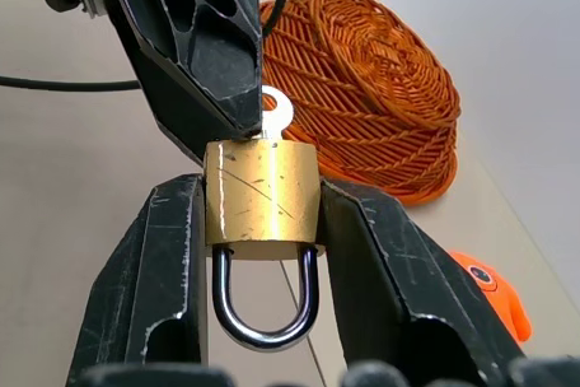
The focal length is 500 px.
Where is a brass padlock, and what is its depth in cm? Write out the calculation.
Position in the image: (261, 180)
Endpoints: (261, 135), (266, 350)
Size in the image = sqrt((266 - 261)^2 + (350 - 135)^2) = 215 px
Physical size: about 4.3 cm
Depth = focal length * physical size / size in the image = 500 * 4.3 / 215 = 10.0 cm
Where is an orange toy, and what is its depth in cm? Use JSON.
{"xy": [504, 298], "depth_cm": 40.7}
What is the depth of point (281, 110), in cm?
11.4
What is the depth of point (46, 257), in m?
0.271
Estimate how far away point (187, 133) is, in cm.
11.8
